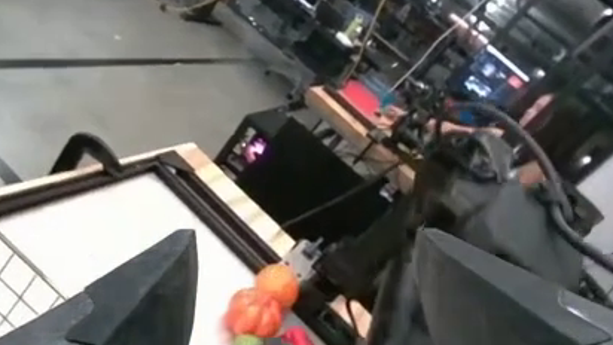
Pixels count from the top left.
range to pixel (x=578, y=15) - 4.60 m
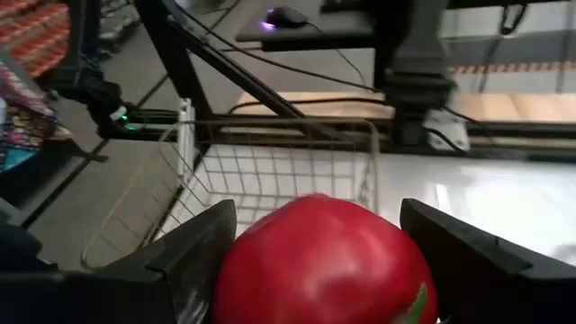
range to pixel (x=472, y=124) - 0.48 m
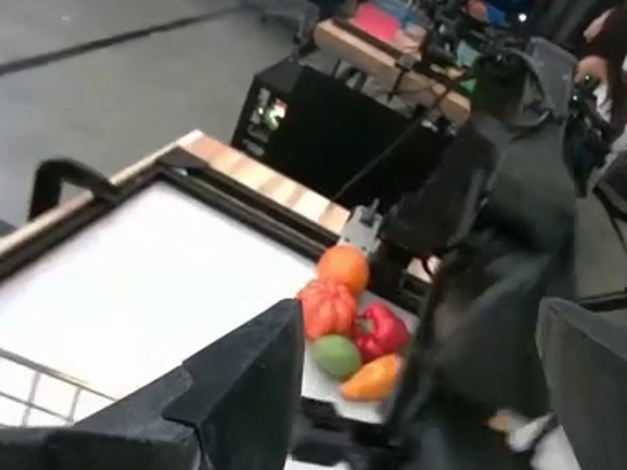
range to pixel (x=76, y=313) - 0.57 m
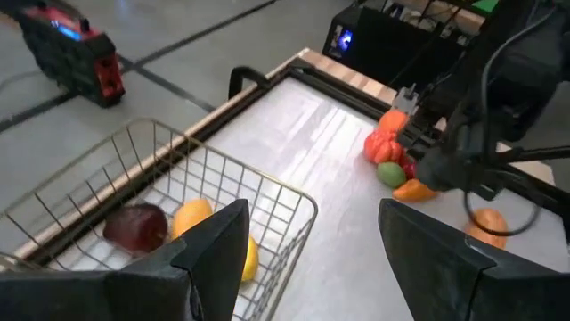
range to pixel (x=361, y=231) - 0.51 m
